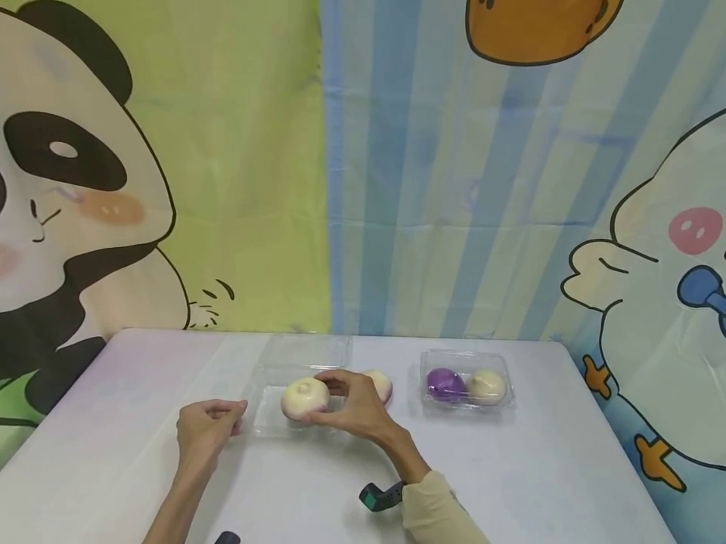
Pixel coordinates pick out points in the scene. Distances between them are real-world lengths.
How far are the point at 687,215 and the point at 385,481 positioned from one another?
694 mm

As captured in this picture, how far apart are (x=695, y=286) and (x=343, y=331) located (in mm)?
648

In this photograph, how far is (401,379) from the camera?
2.332ft

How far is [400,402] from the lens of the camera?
0.673m

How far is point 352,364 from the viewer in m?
0.737

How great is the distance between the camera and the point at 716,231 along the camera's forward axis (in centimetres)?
50.6

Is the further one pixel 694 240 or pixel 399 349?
pixel 399 349

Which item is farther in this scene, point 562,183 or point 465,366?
point 465,366

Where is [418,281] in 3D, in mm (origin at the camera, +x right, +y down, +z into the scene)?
(111, 20, 690)

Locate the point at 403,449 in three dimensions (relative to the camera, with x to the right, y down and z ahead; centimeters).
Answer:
(5.9, 27.9, 49.8)

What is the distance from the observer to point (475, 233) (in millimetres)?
621

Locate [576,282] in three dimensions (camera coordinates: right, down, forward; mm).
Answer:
(450, 26, 708)

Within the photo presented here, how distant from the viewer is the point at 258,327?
80.8 centimetres

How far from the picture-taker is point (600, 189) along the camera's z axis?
0.579 meters

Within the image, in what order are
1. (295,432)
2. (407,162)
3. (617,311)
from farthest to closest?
(617,311), (295,432), (407,162)

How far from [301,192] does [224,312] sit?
34.9cm

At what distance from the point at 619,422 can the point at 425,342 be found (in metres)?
0.420

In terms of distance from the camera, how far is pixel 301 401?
55.8cm

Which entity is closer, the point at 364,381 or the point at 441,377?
the point at 364,381

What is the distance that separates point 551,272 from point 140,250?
781mm

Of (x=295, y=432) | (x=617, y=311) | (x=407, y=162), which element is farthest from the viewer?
(x=617, y=311)

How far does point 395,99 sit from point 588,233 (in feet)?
1.475

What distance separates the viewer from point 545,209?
2.010ft
